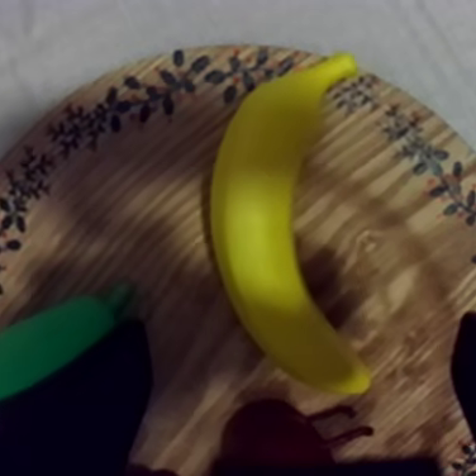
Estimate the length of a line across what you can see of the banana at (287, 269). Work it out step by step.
Real size ≈ 13.3 cm
Endpoints: (279, 76), (293, 377)
Size in pixels = √((293 − 279)² + (377 − 76)²) = 301 px
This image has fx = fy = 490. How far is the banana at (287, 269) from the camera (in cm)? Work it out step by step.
Depth = focal length × real size / size in pixels = 490 × 13.3 / 301 = 21.7 cm
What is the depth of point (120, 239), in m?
0.22
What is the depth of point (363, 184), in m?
0.24
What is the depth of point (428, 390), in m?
0.26
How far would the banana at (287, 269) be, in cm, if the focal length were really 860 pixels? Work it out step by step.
Depth = focal length × real size / size in pixels = 860 × 13.3 / 301 = 38.0 cm
